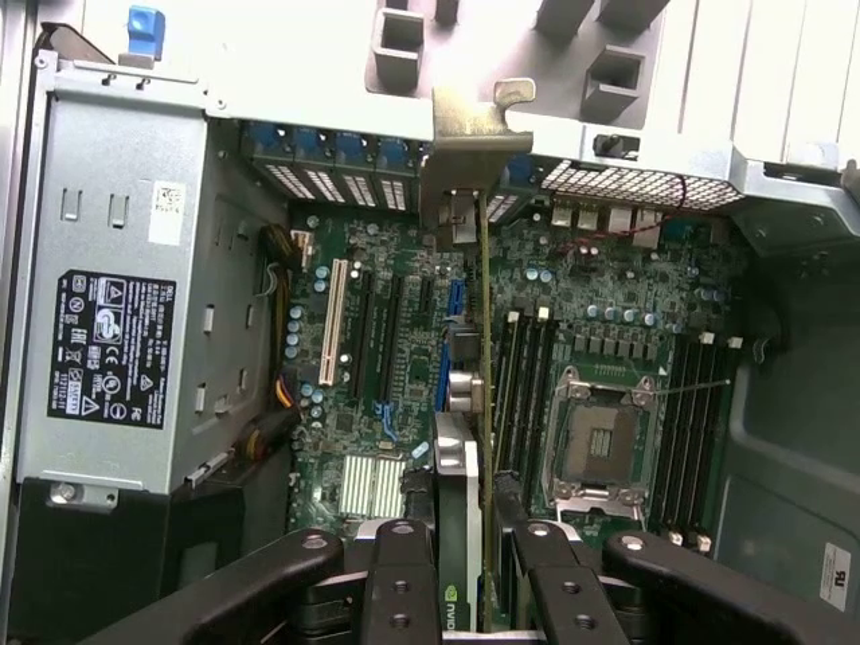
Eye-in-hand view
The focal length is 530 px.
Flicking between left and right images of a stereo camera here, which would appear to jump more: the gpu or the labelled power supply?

the gpu

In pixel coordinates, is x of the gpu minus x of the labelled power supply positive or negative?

positive

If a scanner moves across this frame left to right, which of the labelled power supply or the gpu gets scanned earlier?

the labelled power supply

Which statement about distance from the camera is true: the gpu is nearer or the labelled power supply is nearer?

the gpu is nearer

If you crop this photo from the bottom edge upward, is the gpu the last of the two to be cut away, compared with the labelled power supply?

no

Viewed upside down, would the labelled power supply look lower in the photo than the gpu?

yes

